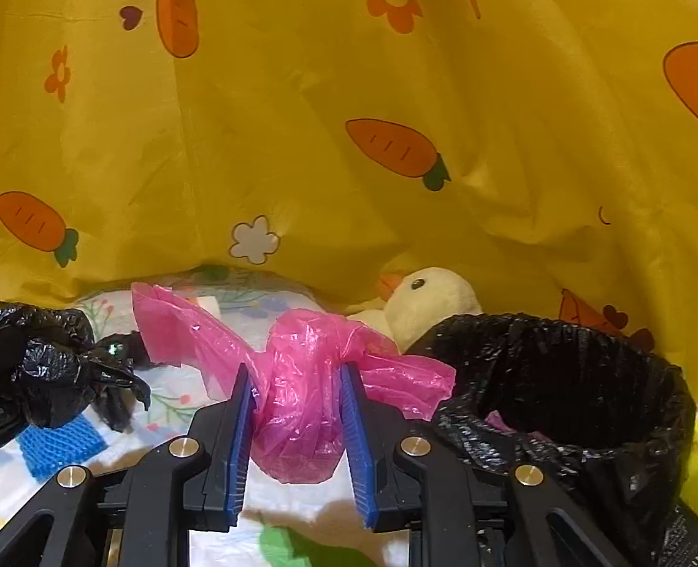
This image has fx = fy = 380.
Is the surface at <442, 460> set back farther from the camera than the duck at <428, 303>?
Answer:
no
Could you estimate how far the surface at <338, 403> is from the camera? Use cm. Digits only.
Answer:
11.1
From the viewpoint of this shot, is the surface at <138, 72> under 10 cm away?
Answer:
no
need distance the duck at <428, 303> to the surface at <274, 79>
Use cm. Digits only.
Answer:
36.4
